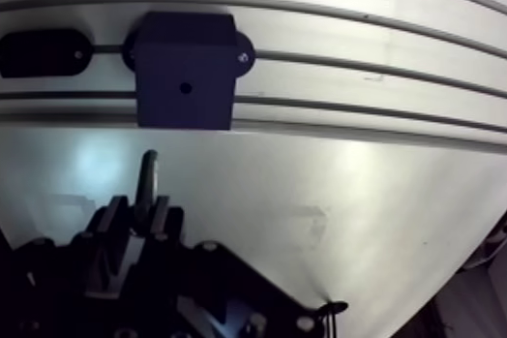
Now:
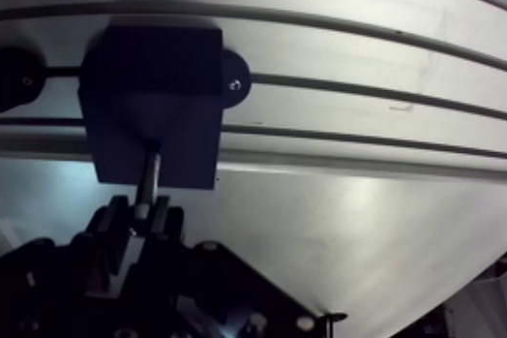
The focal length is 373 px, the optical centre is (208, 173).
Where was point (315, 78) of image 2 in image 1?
[304, 54]
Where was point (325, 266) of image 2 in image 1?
[324, 241]
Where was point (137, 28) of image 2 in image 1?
[170, 13]
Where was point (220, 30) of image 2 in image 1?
[232, 15]
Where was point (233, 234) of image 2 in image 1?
[241, 204]
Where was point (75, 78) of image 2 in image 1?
[119, 55]
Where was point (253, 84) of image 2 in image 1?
[257, 59]
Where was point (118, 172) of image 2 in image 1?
[156, 115]
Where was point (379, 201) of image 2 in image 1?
[366, 168]
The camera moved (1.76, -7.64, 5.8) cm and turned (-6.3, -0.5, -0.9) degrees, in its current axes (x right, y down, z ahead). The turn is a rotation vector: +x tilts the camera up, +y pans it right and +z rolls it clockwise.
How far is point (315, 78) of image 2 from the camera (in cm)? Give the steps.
In image 1: (304, 54)
Lens distortion: too large to triangulate
Estimated depth ≈ 24.8 cm
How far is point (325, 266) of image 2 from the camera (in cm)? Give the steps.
In image 1: (324, 241)
Lens distortion: too large to triangulate
Estimated depth ≈ 44.9 cm
